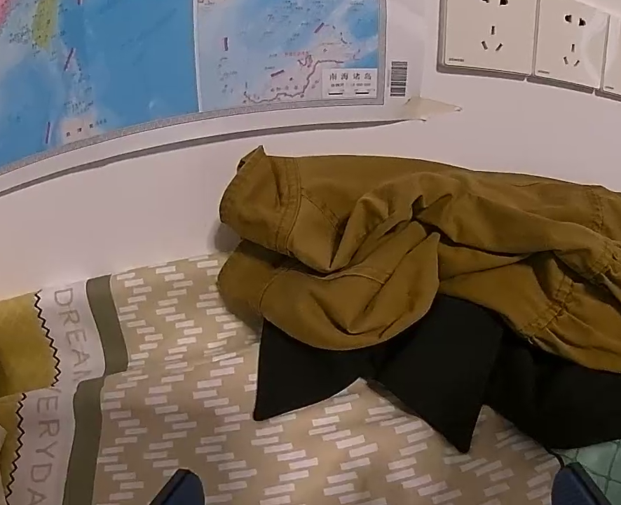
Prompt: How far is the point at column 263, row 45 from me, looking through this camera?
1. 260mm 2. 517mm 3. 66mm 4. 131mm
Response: 1.

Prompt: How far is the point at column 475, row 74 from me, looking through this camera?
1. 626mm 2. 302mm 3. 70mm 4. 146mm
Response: 2.

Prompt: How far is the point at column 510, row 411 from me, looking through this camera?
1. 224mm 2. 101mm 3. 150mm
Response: 1.

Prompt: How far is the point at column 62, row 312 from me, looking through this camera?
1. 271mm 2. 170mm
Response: 1.

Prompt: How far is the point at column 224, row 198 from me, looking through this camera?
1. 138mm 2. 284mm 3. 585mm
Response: 2.

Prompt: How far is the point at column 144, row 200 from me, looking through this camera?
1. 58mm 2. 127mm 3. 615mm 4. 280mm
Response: 4.

